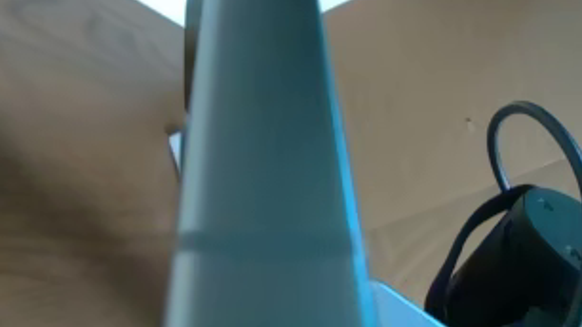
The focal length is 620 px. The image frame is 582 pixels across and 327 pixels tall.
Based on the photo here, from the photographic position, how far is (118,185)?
61.3 centimetres

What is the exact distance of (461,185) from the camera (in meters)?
1.063

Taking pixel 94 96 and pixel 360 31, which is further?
pixel 360 31

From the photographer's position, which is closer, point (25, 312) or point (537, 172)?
point (25, 312)

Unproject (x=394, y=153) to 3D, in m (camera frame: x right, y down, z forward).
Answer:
(0.180, -0.020, 1.099)

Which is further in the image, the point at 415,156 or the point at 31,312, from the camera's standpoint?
the point at 415,156

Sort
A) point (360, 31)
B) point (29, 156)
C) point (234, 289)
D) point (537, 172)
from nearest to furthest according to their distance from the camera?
point (234, 289), point (29, 156), point (537, 172), point (360, 31)

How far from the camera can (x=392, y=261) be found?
1093 millimetres

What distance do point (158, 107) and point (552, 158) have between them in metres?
0.643

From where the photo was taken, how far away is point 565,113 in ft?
3.354

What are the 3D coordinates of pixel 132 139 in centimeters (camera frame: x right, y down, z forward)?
(-17.7, -2.7, 68.0)

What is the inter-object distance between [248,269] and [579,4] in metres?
1.107

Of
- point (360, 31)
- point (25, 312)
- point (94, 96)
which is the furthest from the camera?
point (360, 31)

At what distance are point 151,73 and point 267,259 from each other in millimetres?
772

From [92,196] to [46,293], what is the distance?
12.6cm

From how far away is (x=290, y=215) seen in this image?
0.220 feet

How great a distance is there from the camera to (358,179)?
111.4 centimetres

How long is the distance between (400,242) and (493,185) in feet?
0.599

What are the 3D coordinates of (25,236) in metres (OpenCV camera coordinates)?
(-0.197, 0.054, 0.451)

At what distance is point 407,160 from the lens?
1.091 m

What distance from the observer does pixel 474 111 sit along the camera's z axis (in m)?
1.064

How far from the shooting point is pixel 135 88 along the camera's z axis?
0.737 m
